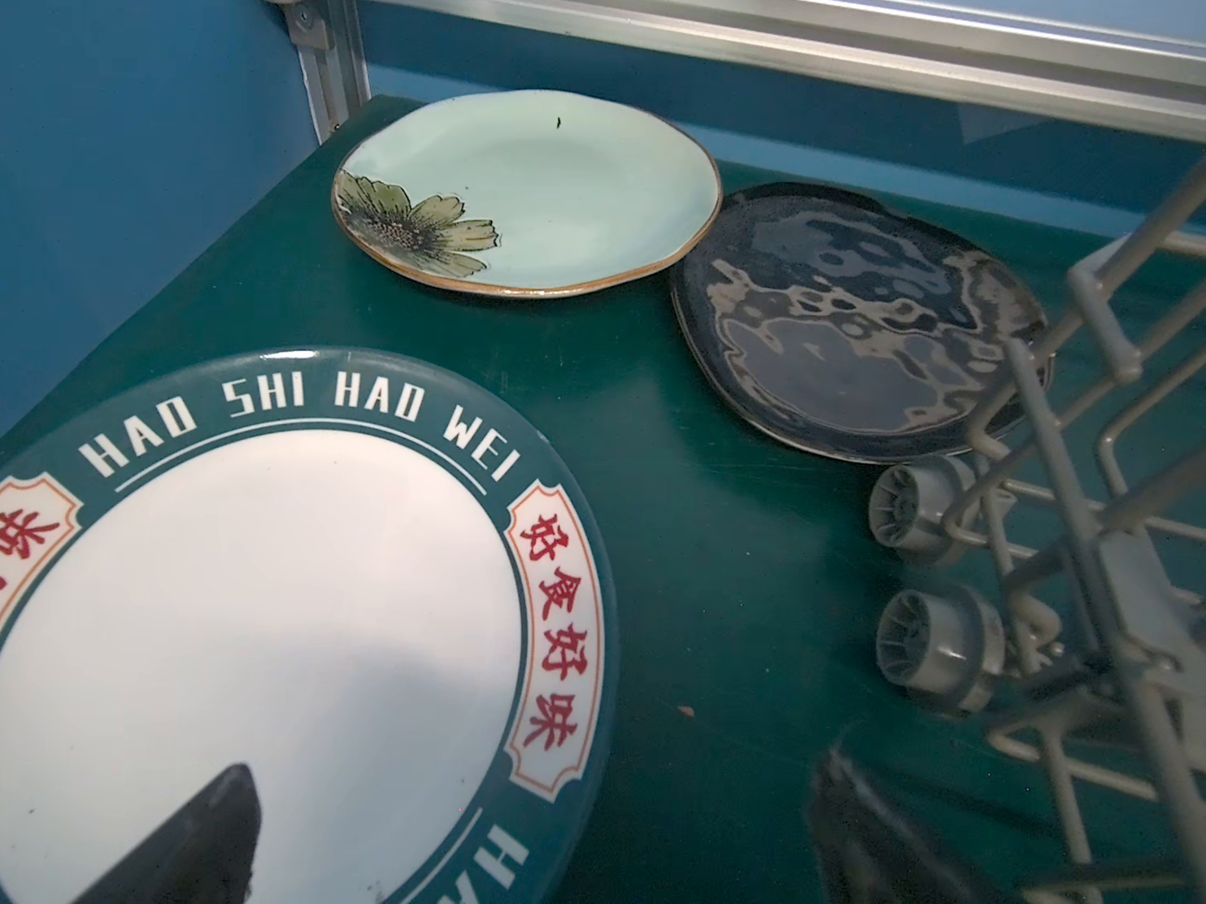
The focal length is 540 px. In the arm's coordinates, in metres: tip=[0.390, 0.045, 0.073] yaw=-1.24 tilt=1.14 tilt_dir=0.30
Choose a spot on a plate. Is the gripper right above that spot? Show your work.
Plate: at (511, 194)
Where the gripper would land: (512, 831)
Error right in the image ≈ -0.003 m
Error up in the image ≈ 0.274 m
Image right, in the arm's axes = (cos(yaw), sin(yaw)) = (cos(-1.24), sin(-1.24)) = (0.325, -0.946)
Image up, in the arm's axes = (-sin(yaw), cos(yaw)) = (0.946, 0.325)
Move = error right × image right + error up × image up = -0.003 × (0.325, -0.946) + 0.274 × (0.946, 0.325) = (0.258, 0.092) m
Goal = tip + move = (0.390, 0.045) + (0.258, 0.092) = (0.648, 0.137) m
Distance to move = √(0.258² + 0.092²) = 0.274 m
Lined up (within 0.02 m)? 0.274 ≥ 0.02, so no
